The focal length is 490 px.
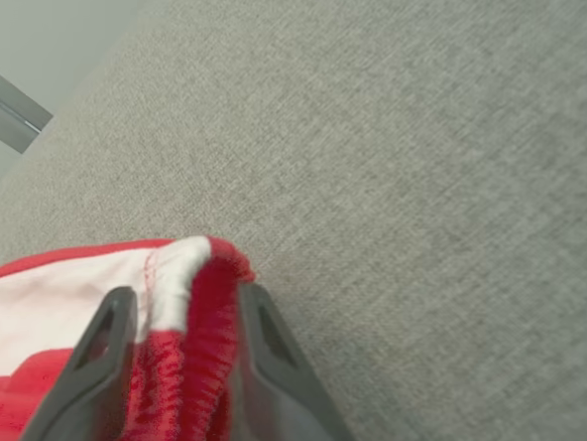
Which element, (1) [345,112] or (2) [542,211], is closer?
(2) [542,211]

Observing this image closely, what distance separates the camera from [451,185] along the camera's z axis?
126 millimetres

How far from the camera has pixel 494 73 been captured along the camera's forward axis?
13.6cm

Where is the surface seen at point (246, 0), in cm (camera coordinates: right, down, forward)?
(-2.2, -9.8, 22.7)

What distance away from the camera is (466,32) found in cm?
14.7

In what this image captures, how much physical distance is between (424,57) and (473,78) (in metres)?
0.018

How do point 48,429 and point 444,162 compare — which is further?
point 444,162

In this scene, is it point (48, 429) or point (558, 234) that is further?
point (558, 234)

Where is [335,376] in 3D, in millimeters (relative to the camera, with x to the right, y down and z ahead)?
(9, 35, 114)

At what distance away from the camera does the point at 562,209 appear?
0.364 feet

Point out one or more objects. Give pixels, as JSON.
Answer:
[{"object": "red gathered hem", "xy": [179, 371]}]

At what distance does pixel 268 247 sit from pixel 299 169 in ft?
0.086

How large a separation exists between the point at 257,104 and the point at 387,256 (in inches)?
3.27

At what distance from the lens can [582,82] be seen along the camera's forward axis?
123 millimetres

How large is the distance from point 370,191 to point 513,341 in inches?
1.95

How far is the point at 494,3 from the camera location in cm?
14.7

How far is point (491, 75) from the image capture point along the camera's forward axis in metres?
0.136

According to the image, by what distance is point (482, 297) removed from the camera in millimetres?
109
